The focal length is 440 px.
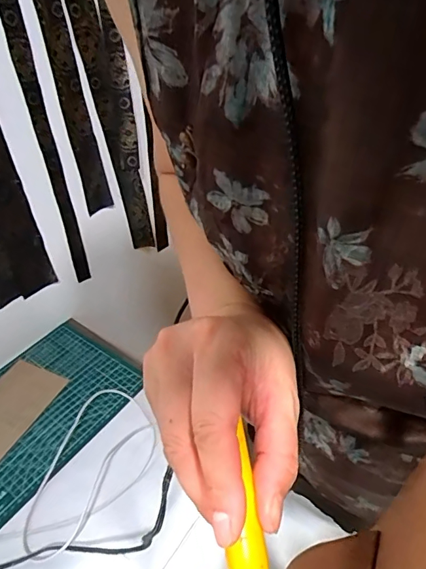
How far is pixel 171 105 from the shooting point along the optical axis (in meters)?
0.243

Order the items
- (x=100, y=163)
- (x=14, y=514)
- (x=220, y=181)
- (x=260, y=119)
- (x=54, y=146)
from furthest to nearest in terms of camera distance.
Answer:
(x=100, y=163) > (x=54, y=146) > (x=14, y=514) > (x=220, y=181) > (x=260, y=119)

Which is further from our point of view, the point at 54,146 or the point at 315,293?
the point at 54,146

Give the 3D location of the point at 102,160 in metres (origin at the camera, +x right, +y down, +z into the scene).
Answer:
(-0.187, -0.210, 0.745)

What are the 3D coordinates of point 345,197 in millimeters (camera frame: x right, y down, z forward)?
(52, -35, 175)

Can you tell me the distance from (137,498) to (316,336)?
0.446m

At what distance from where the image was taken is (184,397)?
20.1 centimetres

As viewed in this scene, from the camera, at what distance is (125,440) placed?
61.9 centimetres

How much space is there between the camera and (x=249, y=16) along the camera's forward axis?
0.607 feet

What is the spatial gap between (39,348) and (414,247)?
71.0cm

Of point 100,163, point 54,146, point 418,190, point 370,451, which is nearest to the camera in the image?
point 418,190

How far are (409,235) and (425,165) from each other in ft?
0.094

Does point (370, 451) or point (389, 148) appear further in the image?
point (370, 451)

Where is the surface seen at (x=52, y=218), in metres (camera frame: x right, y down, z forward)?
(-0.263, -0.108, 0.722)

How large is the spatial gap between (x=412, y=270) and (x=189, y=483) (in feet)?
0.435

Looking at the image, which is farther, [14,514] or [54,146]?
[54,146]

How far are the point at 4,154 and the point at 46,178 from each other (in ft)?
0.272

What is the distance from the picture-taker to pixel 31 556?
0.498 m

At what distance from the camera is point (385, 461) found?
346 mm

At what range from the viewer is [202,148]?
224 millimetres

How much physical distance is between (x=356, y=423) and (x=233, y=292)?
0.374ft

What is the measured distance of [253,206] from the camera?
22.6cm

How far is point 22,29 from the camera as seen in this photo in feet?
1.881
